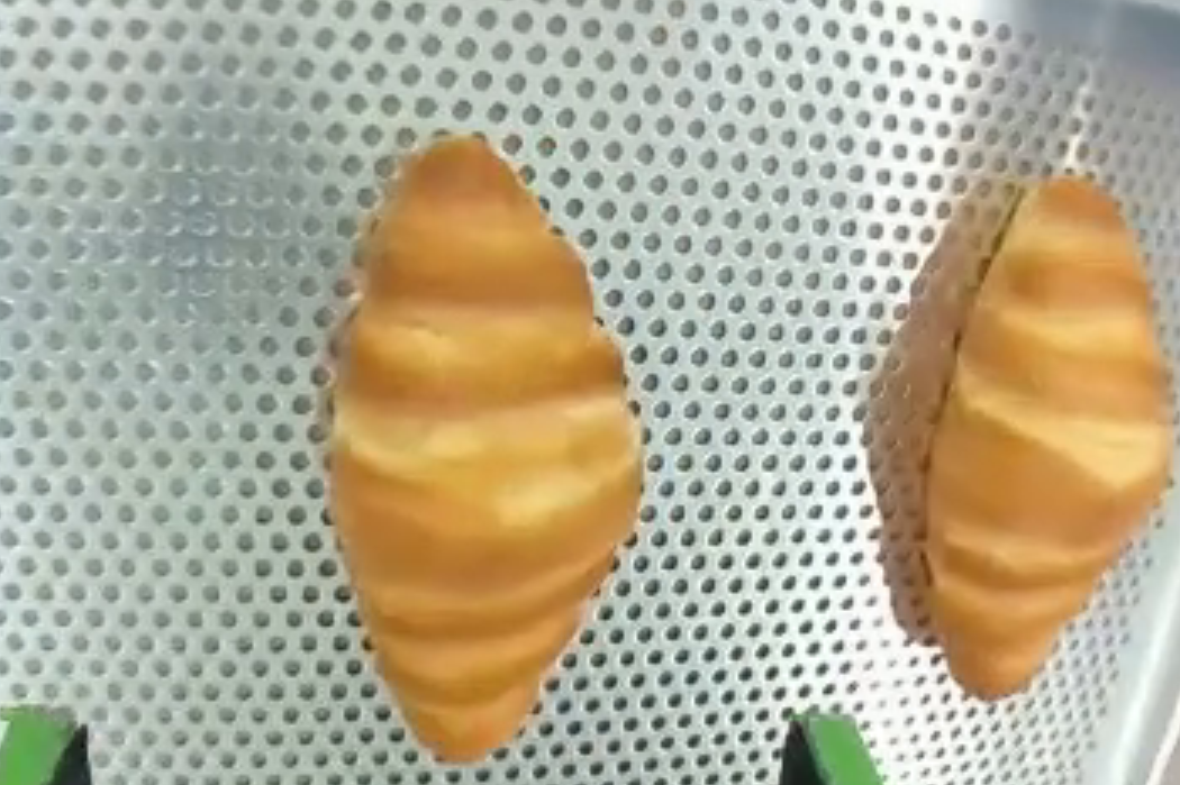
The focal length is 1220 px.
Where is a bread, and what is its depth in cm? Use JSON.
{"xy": [487, 439], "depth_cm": 24.5}
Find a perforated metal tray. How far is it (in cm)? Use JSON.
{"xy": [150, 48], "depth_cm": 25.3}
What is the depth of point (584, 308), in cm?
25.7
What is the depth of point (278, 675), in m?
0.302
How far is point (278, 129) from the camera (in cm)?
26.2
